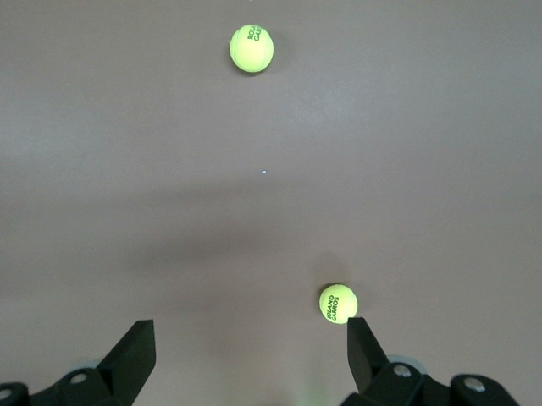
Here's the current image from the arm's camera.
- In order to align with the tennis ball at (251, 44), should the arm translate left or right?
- Left
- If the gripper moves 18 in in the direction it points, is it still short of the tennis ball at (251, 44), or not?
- No
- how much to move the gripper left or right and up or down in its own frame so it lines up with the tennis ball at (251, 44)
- Left 0.7 in, up 10.2 in
